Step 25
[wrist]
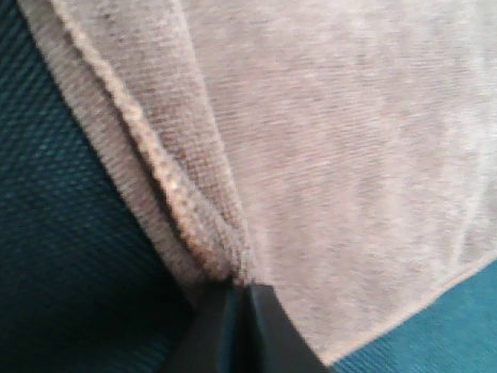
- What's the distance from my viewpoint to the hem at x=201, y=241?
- 4.6 inches
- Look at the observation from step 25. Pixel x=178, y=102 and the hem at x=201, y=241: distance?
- 1.2 inches
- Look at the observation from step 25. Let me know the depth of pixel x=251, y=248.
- 5.2 inches
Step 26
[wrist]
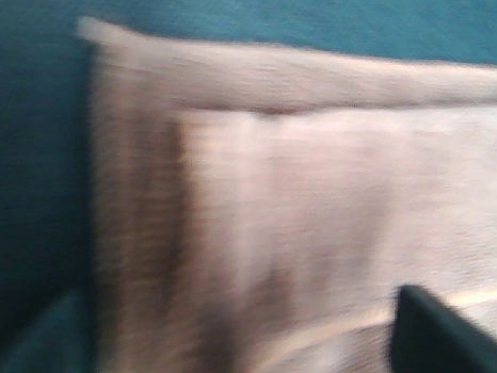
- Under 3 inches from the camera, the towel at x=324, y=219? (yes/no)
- No
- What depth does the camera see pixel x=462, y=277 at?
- 6.7 inches
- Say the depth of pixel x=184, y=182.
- 5.0 inches
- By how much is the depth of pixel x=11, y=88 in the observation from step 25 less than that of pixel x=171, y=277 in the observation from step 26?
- 1.3 inches
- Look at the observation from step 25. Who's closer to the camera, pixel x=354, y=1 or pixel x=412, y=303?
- Pixel x=354, y=1
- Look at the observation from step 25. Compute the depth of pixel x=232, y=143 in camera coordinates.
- 5.1 inches
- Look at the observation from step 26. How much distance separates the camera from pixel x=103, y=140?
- 4.7 inches
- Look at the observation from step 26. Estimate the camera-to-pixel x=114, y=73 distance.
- 4.7 inches
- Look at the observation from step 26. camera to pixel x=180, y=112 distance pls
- 5.0 inches
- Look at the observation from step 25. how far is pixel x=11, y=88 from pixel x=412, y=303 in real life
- 5.7 inches
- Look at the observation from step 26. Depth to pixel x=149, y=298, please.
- 4.9 inches
